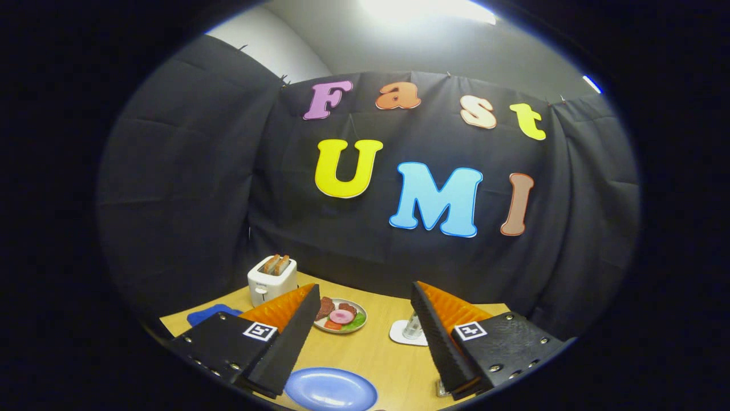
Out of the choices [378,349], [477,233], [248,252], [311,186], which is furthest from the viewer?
[248,252]

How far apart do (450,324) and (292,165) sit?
96.8cm

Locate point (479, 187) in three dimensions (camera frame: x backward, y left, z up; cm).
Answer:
(-62.4, -42.5, 11.2)

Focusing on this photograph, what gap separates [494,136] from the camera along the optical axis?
0.590 meters

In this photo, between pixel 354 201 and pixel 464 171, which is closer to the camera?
pixel 464 171

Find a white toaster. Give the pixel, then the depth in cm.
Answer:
[272, 279], 44.4 cm

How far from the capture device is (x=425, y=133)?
680 mm

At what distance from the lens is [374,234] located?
2.473 feet

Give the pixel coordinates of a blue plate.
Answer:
[331, 389]

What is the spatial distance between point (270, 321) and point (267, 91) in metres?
1.299

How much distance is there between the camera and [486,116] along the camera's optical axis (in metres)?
0.590

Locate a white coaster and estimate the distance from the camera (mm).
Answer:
[398,333], 462 mm

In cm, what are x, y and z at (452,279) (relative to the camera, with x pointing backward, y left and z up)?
(-66.8, -34.1, -31.2)

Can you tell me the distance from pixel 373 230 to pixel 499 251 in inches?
21.19

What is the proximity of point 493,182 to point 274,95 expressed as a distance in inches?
52.50

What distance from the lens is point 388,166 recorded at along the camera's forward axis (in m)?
0.732

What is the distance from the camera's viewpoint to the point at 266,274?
468 mm

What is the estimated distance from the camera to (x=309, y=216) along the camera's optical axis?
0.842m

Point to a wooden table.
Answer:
(394, 366)

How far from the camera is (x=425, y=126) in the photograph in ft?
2.225

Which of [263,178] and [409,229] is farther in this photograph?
[263,178]
